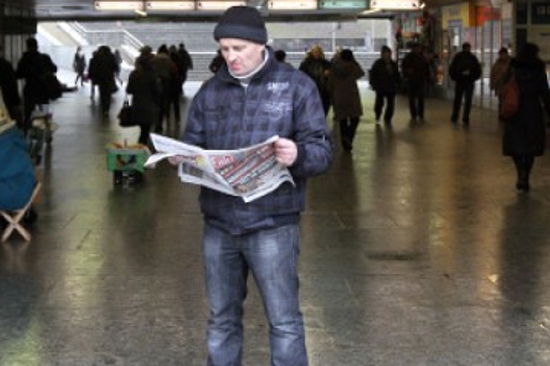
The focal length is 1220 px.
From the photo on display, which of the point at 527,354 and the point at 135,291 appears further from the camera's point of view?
the point at 135,291

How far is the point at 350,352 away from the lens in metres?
6.36

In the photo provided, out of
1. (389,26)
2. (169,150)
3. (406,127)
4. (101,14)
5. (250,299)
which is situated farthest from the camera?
(389,26)

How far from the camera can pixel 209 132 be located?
508 centimetres

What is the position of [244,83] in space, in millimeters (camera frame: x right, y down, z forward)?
(-125, -407, 4981)

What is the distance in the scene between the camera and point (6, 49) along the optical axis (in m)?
38.5

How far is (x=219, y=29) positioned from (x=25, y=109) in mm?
17886

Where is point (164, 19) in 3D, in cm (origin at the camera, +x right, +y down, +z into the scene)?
(-417, -620, 4599)

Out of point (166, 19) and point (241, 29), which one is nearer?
point (241, 29)

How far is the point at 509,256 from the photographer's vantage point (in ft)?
30.4

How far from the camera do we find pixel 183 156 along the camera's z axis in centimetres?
479

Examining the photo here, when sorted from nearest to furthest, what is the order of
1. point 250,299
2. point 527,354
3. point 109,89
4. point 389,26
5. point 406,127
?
point 527,354 < point 250,299 < point 406,127 < point 109,89 < point 389,26

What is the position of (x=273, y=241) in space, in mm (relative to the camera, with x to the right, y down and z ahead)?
(-7, 238, 4996)

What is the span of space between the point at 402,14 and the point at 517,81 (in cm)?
3371

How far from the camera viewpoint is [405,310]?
737 cm

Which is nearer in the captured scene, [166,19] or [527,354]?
[527,354]

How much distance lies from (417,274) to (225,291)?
3567 millimetres

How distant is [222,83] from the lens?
5032 millimetres

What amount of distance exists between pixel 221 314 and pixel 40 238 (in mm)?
5161

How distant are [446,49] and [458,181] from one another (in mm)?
23583

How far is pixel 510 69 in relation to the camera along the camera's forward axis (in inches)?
532

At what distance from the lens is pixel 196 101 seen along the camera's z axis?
5.15 metres

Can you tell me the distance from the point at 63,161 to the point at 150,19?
99.6 feet
